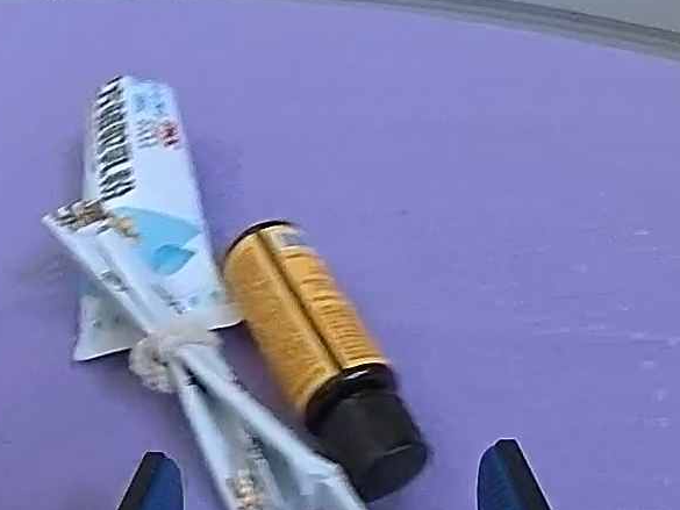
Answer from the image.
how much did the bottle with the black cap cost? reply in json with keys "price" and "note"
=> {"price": null, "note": "can't tell the price from the photo"}
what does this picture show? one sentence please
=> a small bottle with an orange-yellow label and black cap lies on a purple surface next to a white and blue tube and a tied white packet.
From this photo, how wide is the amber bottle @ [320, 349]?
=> 2.4 cm
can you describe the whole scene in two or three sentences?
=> a few items are lying on a purple surface: a white tube with blue markings, a white packet tied in the middle, and a bottle with an orange-yellow label and black cap. the tips of two dark gripper fingers poke in at the bottom. a grey edge is visible along the top right.
